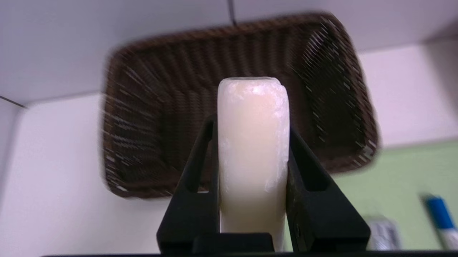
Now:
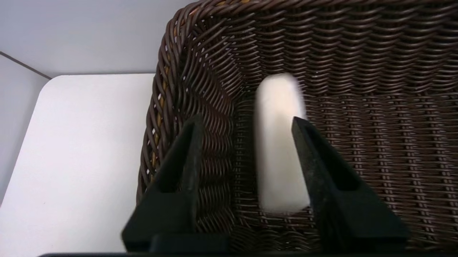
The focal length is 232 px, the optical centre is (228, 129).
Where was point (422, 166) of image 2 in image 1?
hidden
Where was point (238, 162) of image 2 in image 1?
[166, 135]
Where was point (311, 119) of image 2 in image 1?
[207, 103]
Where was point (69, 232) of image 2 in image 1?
[60, 204]
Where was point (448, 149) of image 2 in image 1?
hidden
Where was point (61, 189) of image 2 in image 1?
[49, 178]
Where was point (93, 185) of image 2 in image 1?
[73, 170]
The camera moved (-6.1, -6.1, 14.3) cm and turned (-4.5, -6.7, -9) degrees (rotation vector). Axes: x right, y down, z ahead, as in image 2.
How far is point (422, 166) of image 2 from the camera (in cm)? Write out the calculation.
In image 1: hidden, so can't triangulate
Depth by eye ≈ 18.9 cm
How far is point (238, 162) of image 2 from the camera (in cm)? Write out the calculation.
In image 1: (166, 135)
Lens distortion: small
With the camera's turn undone = (166, 135) rotated by (4.5, 6.7, 9) degrees = (195, 109)
Disparity in y = 109 - 162 = -53 px
Pixels from centre = 109 - 129 = -20 px
Depth = (focal length * move down - pixels from centre * move ahead) / disparity = (232 * (-6.1) - (-20) * 14.3) / (-53) = (-1415.2 - (-286)) / (-53) = -1129.2 / (-53) = 21.3 cm
